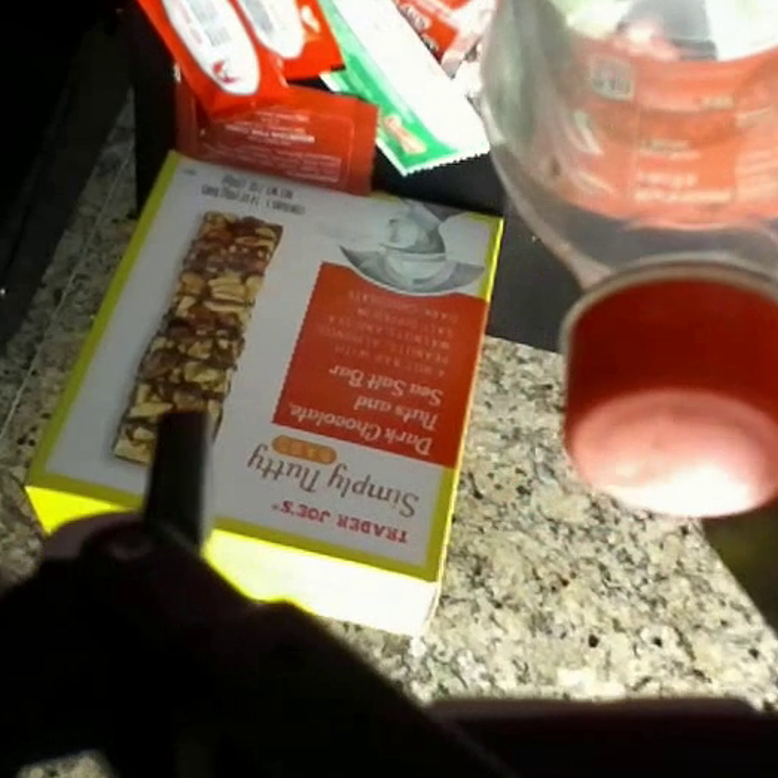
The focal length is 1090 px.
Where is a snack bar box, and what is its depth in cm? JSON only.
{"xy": [295, 307], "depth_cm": 39.4}
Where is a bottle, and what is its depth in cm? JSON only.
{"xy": [717, 39], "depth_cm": 15.8}
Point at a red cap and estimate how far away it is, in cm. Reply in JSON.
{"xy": [717, 470], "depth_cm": 12.6}
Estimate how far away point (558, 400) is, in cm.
57.3
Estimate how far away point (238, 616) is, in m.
0.099
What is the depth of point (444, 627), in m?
0.501
